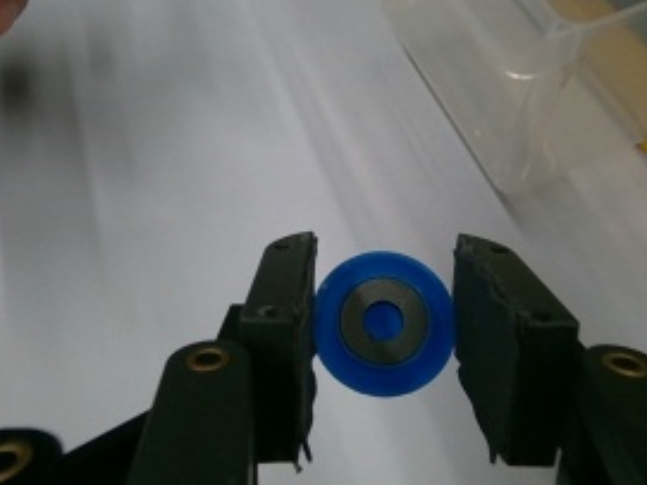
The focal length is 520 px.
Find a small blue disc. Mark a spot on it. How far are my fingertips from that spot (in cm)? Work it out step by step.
Where the fingertips would meet: at (374, 266), depth ≈ 11.2 cm
Small blue disc: at (383, 323), depth ≈ 8.6 cm
Forward = object depth - fingertip depth = 8.6 - 11.2 = -2.6 cm
Right of the fingertips ≈ -0.1 cm
Down from the fingertips ≈ 0.8 cm
Straight-line distance = √(forward² + right² + down²) = √((-2.6)² + (-0.1)² + 0.8²) = 2.7 cm
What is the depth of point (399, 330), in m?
0.086
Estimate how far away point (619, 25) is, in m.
0.134
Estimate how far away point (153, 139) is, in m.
0.245
